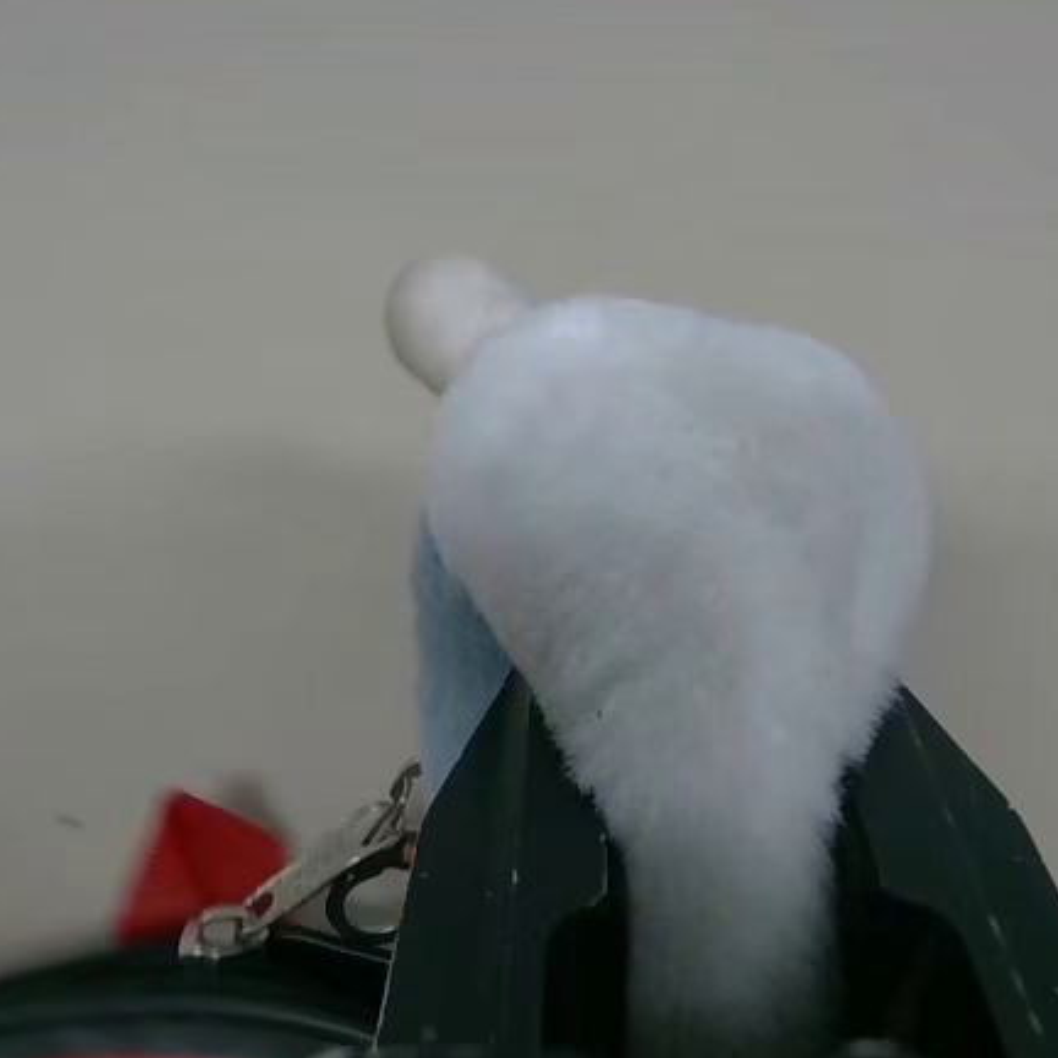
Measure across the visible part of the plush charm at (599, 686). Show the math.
True size ≈ 4.0 cm
Opposite edges: (424, 701), (897, 661)
Size in pixels = sqrt((897 - 424)^2 + (701 - 661)^2) = 475 px
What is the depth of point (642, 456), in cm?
6.8
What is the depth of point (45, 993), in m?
0.13
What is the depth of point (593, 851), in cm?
6.1
